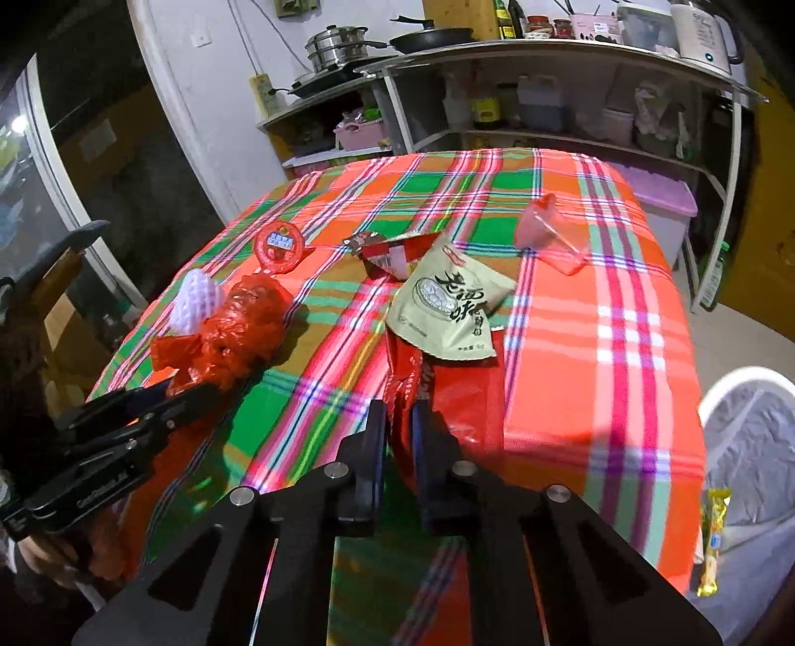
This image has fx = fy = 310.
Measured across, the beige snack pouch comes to 5 cm.
